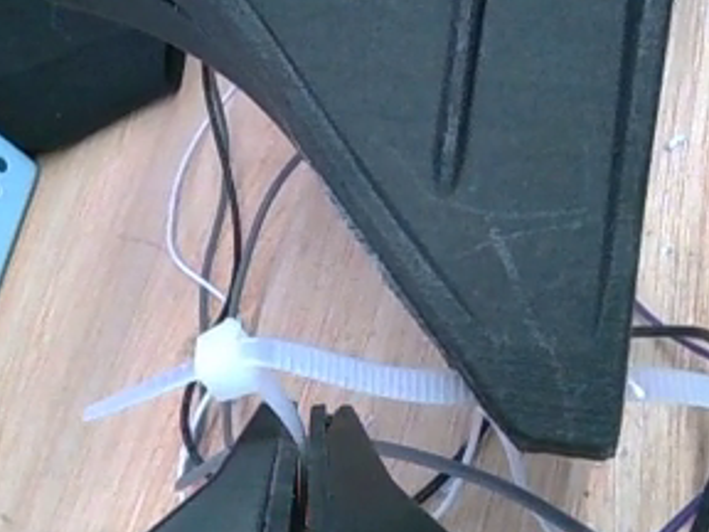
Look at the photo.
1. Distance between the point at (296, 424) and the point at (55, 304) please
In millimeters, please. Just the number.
306
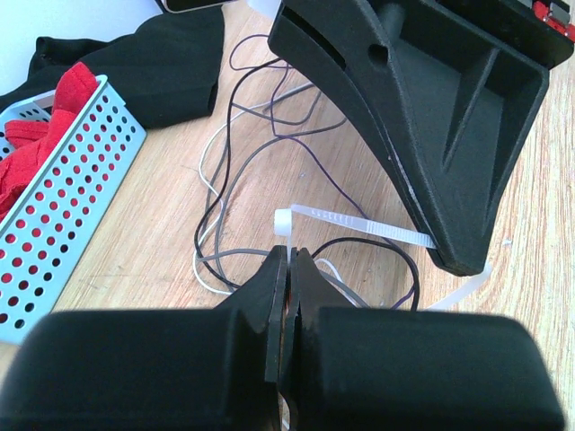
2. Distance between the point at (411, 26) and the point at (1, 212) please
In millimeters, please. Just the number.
381
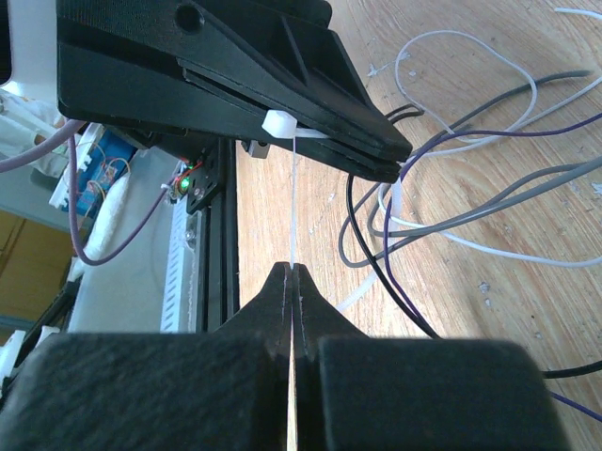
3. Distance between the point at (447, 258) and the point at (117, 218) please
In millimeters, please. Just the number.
674
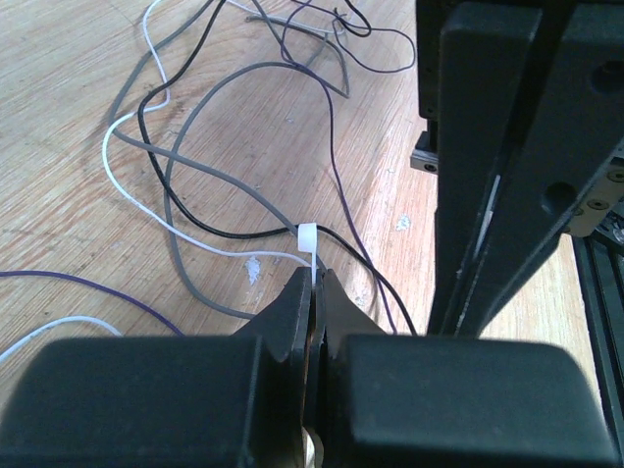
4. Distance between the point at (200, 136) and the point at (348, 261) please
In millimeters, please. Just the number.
117
